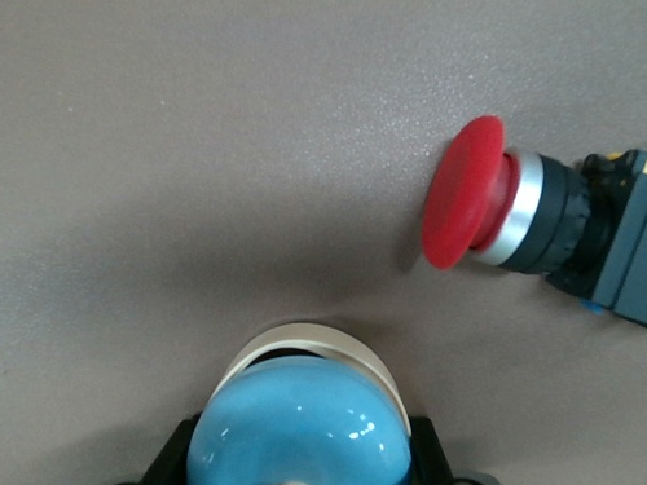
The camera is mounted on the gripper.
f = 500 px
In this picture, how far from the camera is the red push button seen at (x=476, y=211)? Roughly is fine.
11 cm

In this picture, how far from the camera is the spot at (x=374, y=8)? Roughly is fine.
14 cm

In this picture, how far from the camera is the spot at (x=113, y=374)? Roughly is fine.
15 cm

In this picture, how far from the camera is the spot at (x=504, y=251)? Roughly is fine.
12 cm

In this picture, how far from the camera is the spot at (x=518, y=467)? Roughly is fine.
15 cm

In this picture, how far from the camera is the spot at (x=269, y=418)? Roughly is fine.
11 cm

